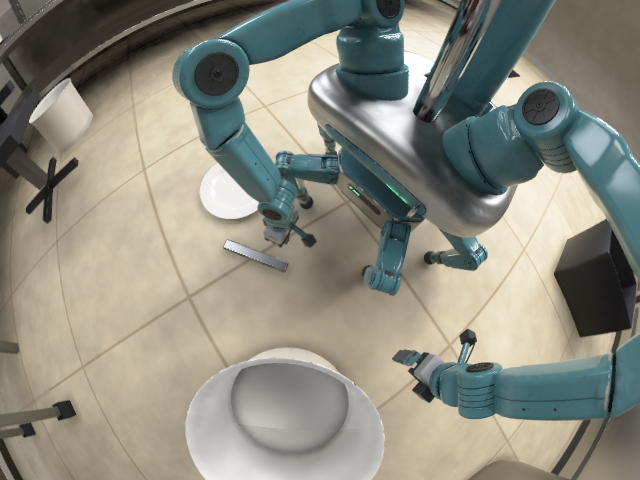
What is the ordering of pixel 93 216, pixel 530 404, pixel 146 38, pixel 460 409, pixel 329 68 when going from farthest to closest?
1. pixel 146 38
2. pixel 93 216
3. pixel 329 68
4. pixel 460 409
5. pixel 530 404

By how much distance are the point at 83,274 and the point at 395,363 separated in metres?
1.232

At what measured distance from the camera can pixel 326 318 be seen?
69.9 cm

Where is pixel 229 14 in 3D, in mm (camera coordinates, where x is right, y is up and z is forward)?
(-892, 2222, 1526)

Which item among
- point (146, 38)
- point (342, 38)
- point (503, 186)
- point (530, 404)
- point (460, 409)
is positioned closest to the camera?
point (530, 404)

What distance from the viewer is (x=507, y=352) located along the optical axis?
0.682 m

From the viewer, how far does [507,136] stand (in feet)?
0.841

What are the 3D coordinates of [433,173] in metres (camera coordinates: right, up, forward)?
(0.185, 0.108, 0.354)

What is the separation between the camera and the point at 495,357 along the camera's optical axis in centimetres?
67.5

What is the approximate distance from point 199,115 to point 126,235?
2.513 feet

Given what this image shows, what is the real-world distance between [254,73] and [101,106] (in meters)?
1.146

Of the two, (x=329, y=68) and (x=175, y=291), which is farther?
(x=175, y=291)

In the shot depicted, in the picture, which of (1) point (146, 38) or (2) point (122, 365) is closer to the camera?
(2) point (122, 365)

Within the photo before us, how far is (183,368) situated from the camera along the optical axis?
1.968 feet

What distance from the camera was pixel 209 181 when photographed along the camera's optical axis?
0.814 meters

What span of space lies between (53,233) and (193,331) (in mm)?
1003

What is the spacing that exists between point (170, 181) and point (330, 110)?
2.436 feet

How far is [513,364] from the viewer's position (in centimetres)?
66.4

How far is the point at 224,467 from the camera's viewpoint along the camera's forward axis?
33.7cm

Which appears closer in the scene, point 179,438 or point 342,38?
point 342,38

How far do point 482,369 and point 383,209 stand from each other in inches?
15.85

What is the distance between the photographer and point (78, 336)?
1.842ft

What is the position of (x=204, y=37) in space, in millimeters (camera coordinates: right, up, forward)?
(-928, 1627, 1304)
